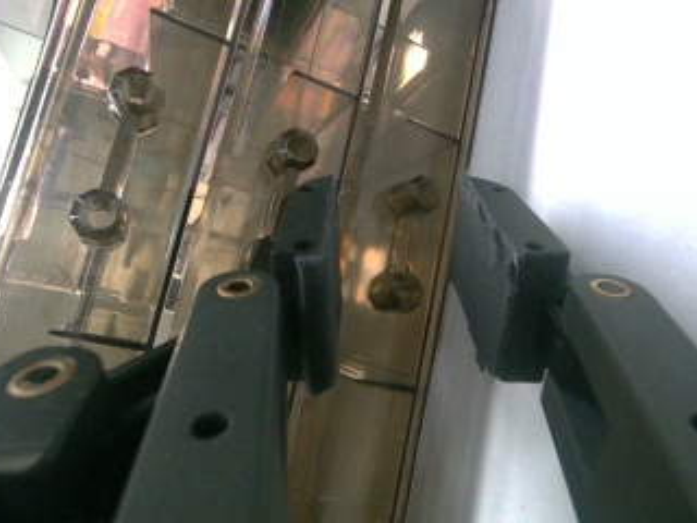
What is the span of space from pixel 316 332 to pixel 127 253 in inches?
1.79

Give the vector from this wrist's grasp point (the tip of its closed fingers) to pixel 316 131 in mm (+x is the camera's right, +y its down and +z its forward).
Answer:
(-16, -27, 10)

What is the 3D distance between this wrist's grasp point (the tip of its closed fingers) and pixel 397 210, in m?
0.020

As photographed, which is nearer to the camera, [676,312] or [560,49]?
[676,312]

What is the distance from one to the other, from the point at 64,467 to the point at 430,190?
0.100 meters

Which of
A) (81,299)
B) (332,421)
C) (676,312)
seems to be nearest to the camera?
(676,312)

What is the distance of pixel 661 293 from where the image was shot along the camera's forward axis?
0.076 metres

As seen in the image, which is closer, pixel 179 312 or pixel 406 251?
pixel 179 312

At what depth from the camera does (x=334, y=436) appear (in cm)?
11.6

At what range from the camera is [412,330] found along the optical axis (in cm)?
12.6

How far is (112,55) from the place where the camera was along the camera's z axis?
3.88 inches

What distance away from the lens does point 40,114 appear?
0.305 ft

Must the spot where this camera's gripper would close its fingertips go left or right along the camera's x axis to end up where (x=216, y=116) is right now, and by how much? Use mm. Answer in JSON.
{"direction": "left", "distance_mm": 38}

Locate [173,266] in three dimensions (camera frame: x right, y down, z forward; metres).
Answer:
(-0.037, 0.001, 0.102)

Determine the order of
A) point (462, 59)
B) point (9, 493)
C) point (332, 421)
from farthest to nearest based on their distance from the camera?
point (462, 59)
point (332, 421)
point (9, 493)

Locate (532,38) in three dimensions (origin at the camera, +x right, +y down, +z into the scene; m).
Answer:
(0.050, -0.060, 0.125)

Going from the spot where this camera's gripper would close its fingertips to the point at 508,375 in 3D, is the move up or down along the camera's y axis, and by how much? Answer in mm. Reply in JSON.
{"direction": "down", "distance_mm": 25}

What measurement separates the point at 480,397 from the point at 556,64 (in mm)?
83

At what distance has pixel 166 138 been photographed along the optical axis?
0.101 metres

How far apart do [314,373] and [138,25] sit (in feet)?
0.268

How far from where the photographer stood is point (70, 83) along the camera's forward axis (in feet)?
0.312

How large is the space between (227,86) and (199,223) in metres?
0.032

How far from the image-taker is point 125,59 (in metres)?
0.100

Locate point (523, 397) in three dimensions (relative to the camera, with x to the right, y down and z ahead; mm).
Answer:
(37, 28, 97)

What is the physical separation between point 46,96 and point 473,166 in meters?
0.104

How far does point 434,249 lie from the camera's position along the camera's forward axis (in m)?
0.129
